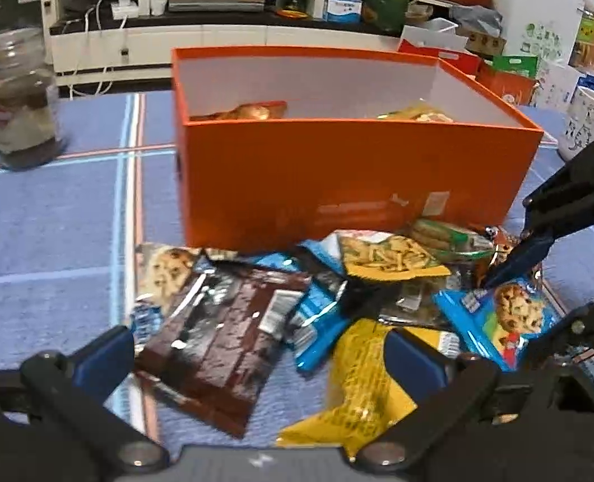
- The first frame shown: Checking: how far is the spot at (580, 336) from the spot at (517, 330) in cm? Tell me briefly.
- Close to 4.1 cm.
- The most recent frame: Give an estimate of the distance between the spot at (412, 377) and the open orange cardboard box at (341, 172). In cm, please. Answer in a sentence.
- They're about 17.0 cm apart.
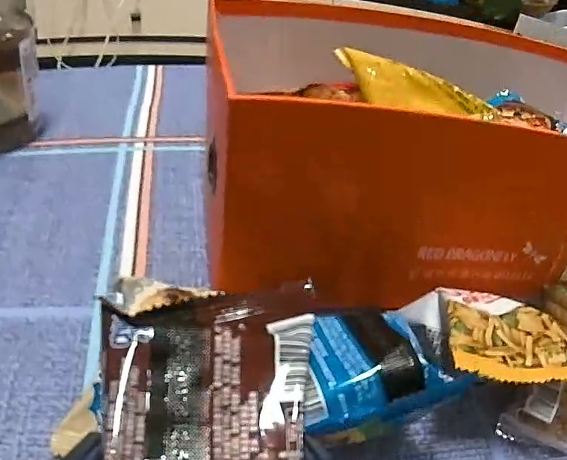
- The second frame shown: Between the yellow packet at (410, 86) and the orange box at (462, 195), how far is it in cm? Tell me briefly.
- Best guess: 6.7 cm.
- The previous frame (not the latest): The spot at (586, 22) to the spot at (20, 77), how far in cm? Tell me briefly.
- 262.8 cm
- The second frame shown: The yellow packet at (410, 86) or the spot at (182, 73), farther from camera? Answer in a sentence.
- The spot at (182, 73) is further away.
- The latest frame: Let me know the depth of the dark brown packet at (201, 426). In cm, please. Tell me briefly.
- Depth: 12.7 cm.
